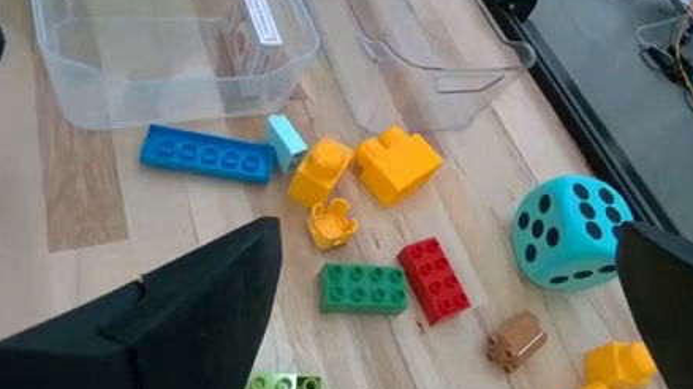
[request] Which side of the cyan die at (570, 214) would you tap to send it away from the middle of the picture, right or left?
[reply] left
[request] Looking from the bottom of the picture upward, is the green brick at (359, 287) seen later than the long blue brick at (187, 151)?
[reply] no
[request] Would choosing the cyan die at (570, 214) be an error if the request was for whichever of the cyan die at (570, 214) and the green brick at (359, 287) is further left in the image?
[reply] yes
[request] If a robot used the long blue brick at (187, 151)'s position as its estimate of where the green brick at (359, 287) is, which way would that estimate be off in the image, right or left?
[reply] left
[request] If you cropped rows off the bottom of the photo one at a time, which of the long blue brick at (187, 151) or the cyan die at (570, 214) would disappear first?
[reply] the cyan die
